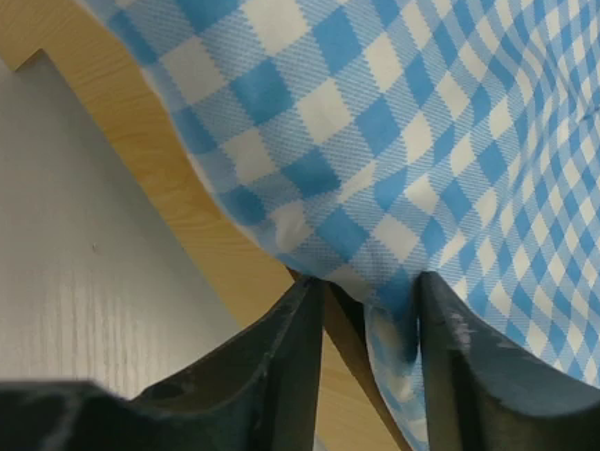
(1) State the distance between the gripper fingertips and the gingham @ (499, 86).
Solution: About 73 millimetres.
